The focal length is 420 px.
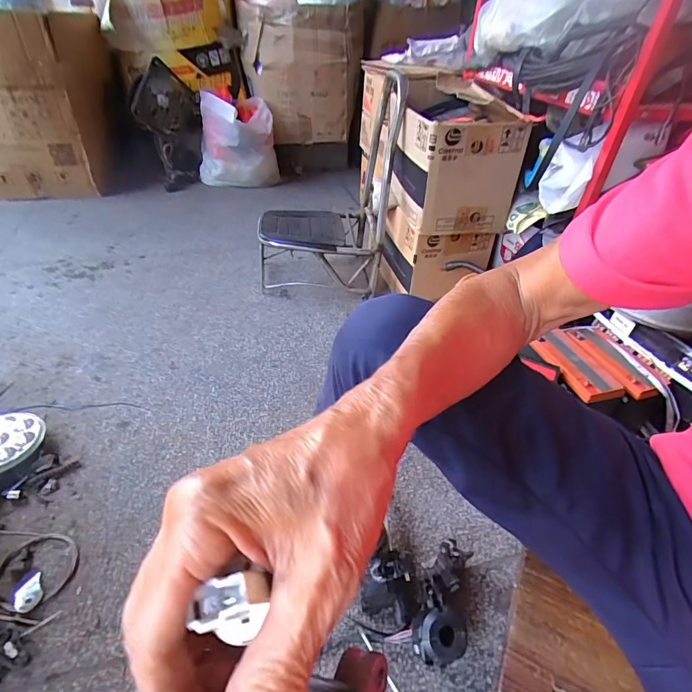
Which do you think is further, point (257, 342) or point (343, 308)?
point (343, 308)

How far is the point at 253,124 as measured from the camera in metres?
1.48

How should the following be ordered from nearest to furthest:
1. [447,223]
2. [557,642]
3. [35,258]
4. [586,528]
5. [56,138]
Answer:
[586,528] < [557,642] < [447,223] < [35,258] < [56,138]

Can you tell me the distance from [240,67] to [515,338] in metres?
1.79

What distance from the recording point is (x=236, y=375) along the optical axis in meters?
0.93

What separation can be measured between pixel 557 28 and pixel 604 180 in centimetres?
28.0

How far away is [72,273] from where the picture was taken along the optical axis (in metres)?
1.19

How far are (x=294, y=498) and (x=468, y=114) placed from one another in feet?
3.23

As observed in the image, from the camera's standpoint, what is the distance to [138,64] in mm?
1331

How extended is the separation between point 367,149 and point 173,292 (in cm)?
77.1

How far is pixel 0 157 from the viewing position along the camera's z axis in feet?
4.59

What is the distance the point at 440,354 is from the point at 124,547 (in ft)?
2.06

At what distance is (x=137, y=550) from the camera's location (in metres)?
0.63

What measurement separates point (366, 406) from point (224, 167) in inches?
65.29

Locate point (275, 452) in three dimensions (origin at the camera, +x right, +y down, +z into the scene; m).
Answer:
(-0.027, 0.040, 0.159)

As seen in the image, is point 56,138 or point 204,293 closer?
point 204,293

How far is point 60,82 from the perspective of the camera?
1.33m

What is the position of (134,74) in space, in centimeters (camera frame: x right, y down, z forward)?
(-68.3, -88.0, 137.1)

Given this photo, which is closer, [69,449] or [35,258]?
[69,449]

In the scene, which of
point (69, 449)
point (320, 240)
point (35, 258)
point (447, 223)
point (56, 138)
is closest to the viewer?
point (69, 449)

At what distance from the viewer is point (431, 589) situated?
0.57 m

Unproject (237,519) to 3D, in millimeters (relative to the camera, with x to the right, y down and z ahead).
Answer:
(-36, 57, 140)

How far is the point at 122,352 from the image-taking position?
0.96 m
